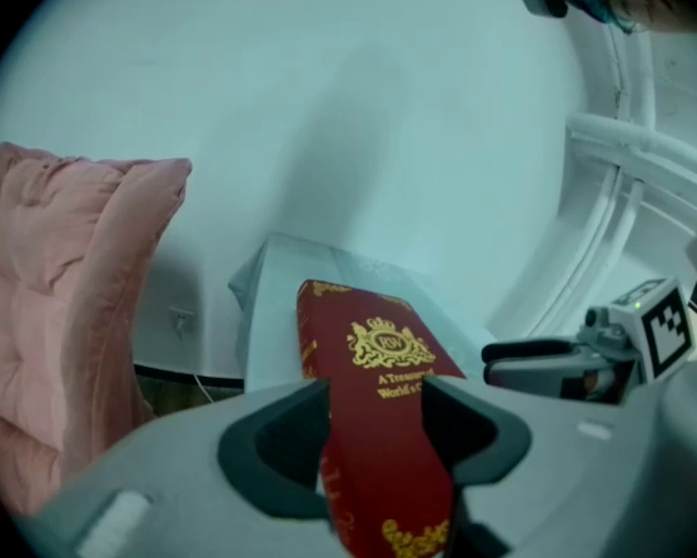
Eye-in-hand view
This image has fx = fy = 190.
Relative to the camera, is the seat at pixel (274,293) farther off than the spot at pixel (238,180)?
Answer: no
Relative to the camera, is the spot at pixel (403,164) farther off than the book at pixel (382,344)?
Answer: yes
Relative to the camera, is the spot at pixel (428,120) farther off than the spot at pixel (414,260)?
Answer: no
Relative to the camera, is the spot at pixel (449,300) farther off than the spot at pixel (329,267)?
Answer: yes
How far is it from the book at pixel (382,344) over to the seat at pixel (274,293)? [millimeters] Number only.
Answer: 175
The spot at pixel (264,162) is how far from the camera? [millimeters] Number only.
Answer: 381
